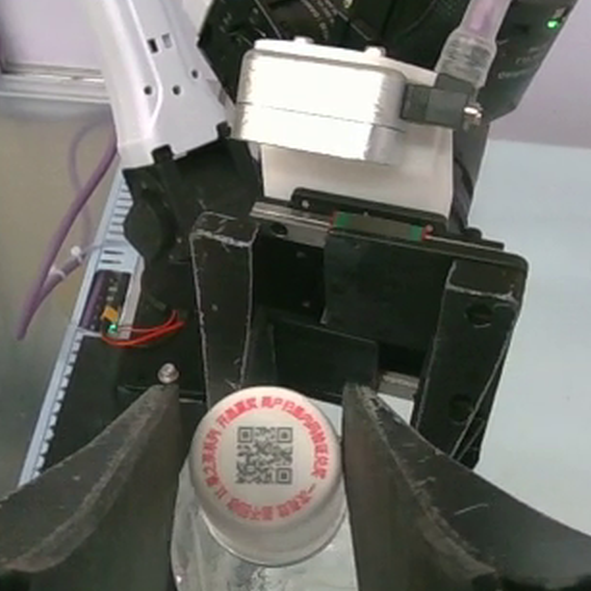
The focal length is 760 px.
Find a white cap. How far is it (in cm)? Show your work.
Location: (266, 449)
Edge pixels: (266, 387), (266, 565)
Span in the image = 565 - 387 = 178 px
Real span: about 3.4 cm
Depth = focal length * real span / span in the image = 760 * 3.4 / 178 = 14.5 cm
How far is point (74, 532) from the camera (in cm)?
7.8
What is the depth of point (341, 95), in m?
0.184
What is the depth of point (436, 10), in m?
0.243
